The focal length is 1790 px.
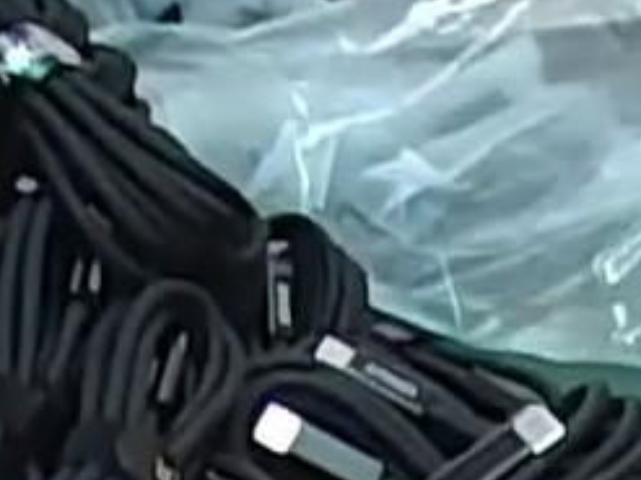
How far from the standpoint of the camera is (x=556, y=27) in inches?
24.98

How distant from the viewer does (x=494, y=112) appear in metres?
0.587

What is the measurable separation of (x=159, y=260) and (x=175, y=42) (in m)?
0.229

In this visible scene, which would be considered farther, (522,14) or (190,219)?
(522,14)

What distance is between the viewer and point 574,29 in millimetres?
642

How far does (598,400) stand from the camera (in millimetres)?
322

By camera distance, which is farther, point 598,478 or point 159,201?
point 159,201

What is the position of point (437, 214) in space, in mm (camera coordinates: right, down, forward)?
(36, -8, 546)

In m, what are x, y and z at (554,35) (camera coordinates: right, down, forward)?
(0.083, -0.073, 0.634)

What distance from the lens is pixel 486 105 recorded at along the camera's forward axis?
0.589 m

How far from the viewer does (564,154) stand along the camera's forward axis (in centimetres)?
58.3

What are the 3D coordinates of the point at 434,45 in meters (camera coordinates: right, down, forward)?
(0.039, -0.066, 0.607)

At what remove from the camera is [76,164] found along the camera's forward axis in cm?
35.8

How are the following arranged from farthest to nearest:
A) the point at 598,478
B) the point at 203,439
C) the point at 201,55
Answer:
the point at 201,55
the point at 203,439
the point at 598,478

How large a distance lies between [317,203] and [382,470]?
196 mm

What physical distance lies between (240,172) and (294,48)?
2.59 inches

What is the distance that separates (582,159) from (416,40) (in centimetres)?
7.1

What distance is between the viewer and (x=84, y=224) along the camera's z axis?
355 mm

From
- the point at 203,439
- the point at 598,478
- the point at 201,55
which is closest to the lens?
the point at 598,478

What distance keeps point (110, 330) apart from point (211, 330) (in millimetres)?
21

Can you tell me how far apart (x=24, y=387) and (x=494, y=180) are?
0.885ft

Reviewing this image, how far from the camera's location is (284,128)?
1.768ft

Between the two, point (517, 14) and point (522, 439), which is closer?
point (522, 439)
